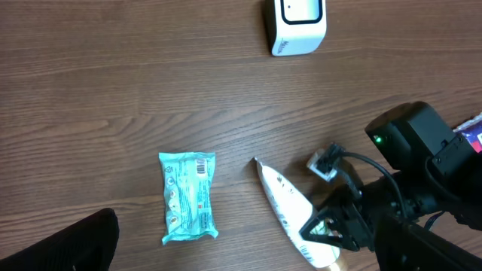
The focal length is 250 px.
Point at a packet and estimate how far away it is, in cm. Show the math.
Location: (188, 166)
Edge pixels: (187, 152), (190, 239)
Span in the image = sqrt((190 - 187)**2 + (239 - 152)**2) = 87 px
Real span ~ 12.6 cm
Distance from the camera = focal length * real span / span in the image = 250 * 12.6 / 87 = 36.2 cm
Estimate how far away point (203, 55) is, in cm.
42.4
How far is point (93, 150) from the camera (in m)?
0.365
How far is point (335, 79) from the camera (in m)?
0.462
